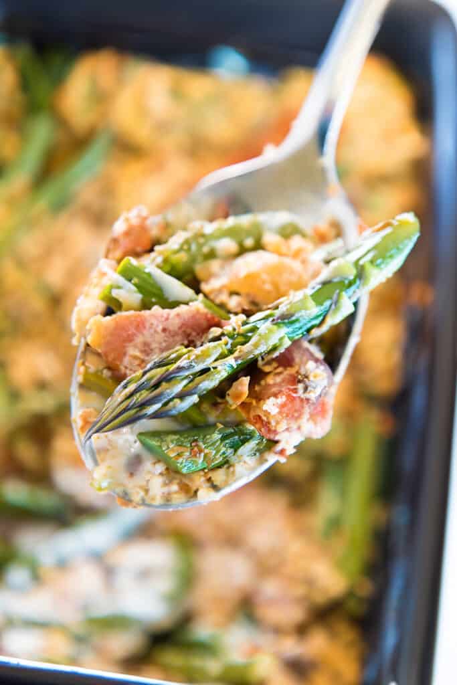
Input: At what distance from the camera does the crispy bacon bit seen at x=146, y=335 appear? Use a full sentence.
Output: The crispy bacon bit seen at x=146, y=335 is at a depth of 21.6cm.
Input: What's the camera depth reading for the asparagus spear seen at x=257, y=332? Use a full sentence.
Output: Along the camera's viewing axis, the asparagus spear seen at x=257, y=332 is 20.7cm out.
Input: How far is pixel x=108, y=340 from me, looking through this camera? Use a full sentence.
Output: Pixel x=108, y=340 lies at roughly 21.6cm from the camera.
